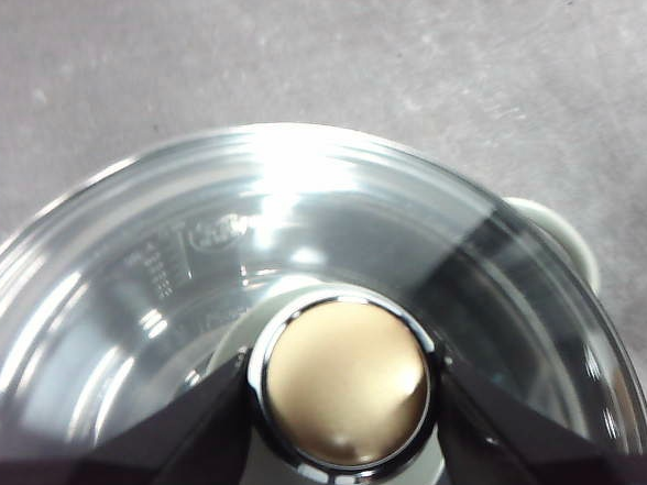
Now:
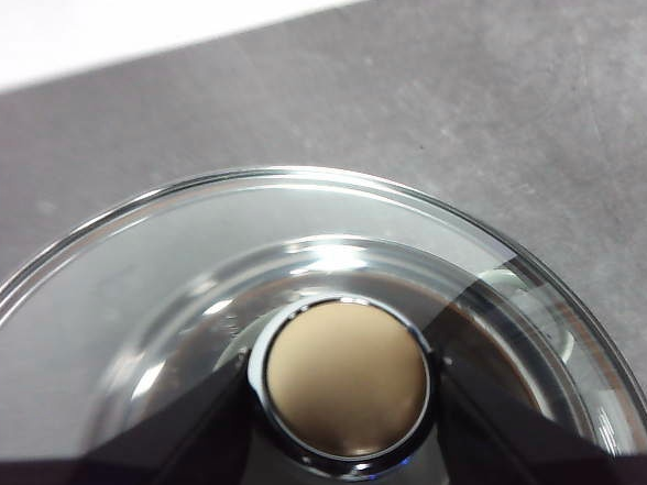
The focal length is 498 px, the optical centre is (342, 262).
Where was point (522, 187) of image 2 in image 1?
[511, 111]
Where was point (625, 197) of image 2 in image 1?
[622, 130]
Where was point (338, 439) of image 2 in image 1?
moved
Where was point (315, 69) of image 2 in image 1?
out of view
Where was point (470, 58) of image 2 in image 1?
out of view
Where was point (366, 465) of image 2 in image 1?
moved
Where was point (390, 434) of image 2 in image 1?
moved
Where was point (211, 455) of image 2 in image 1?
on the gripper
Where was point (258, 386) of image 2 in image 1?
moved
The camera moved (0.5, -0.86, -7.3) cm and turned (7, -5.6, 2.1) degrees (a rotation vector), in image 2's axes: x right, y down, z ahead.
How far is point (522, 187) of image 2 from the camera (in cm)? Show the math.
Same point in image 1: (511, 111)
Lens distortion: small
Corrected for the turn = (511, 111) rotated by (-7, 5.6, -2.1) degrees = (557, 164)
Shift in x = 557 - 522 = 35 px
Pixels from centre = 557 - 342 = 215 px
Depth = (focal length × move right - pixels from centre × move ahead) / shift = (498 × 0.5 - 215 × (-7.3)) / 35 = (249 - (-1569.5)) / 35 = 1818.5 / 35 = 52.0 cm
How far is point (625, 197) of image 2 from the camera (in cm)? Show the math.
Same point in image 1: (622, 130)
Lens distortion: small
Corrected for the turn = (622, 130) rotated by (-7, 5.6, -2.1) degrees = (677, 176)
Shift in x = 677 - 625 = 52 px
Pixels from centre = 677 - 342 = 335 px
Depth = (focal length × move right - pixels from centre × move ahead) / shift = (498 × 0.5 - 335 × (-7.3)) / 52 = (249 - (-2445.5)) / 52 = 2694.5 / 52 = 51.8 cm
